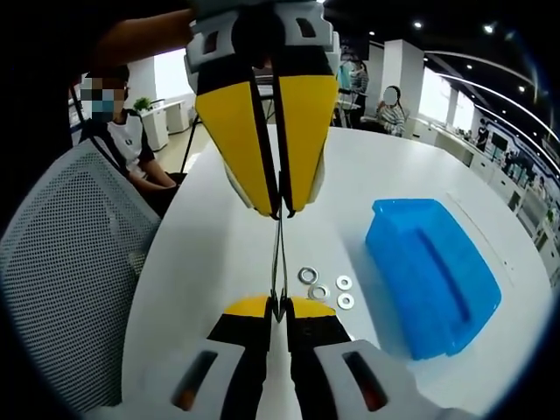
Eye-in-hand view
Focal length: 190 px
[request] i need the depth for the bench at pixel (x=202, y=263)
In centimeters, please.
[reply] approximately 17.1 centimeters
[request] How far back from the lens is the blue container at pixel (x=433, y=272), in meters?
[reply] approximately 0.157 meters
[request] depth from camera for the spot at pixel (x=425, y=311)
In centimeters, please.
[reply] approximately 9.3 centimeters
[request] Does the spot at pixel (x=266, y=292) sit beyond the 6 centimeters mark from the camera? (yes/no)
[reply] yes
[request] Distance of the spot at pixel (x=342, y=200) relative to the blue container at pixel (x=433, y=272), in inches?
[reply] approximately 6.5 inches
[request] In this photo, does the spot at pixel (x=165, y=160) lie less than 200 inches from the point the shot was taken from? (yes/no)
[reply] yes
